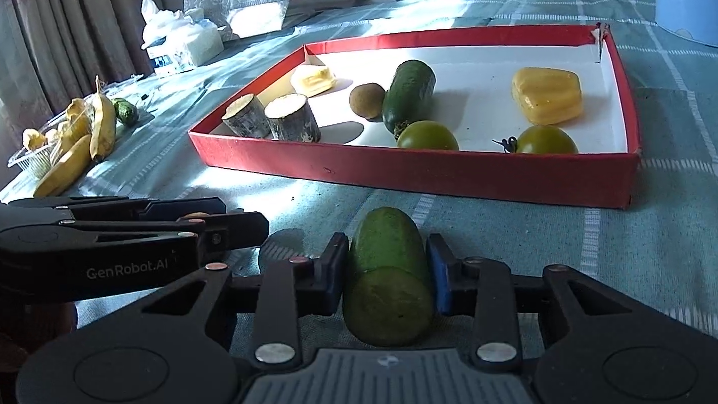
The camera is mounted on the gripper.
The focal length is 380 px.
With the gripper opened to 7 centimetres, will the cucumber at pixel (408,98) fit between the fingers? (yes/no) Yes
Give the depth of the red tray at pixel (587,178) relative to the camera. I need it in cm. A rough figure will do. Its depth is about 16 centimetres.
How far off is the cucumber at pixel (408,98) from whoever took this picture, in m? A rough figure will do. About 0.25 metres from the camera.
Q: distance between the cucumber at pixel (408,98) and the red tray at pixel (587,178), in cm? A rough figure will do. That's roughly 13 centimetres.
